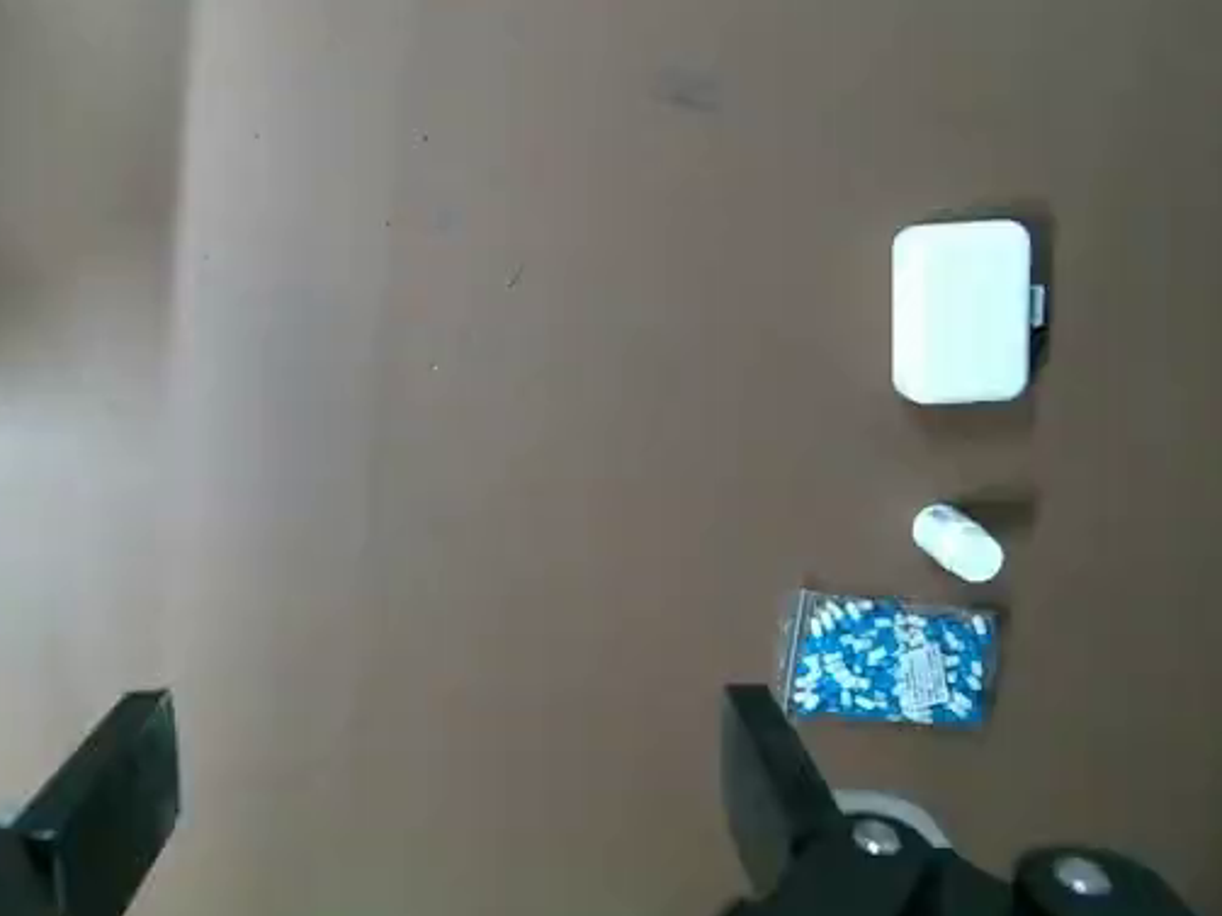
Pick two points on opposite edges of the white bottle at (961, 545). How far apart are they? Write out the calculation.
Actual size ≈ 5.8 cm
Edge pixels: (922, 513), (996, 575)
Size in the image = √((996 − 922)² + (575 − 513)²) = 97 px
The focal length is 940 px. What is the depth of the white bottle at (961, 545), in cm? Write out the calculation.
Depth = focal length × actual size ÷ size in the image = 940 × 5.8 ÷ 97 = 56.2 cm
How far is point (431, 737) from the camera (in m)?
0.63
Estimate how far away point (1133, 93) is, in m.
0.57
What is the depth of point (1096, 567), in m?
0.61
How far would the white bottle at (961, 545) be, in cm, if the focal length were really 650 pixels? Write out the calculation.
Depth = focal length × actual size ÷ size in the image = 650 × 5.8 ÷ 97 = 38.9 cm
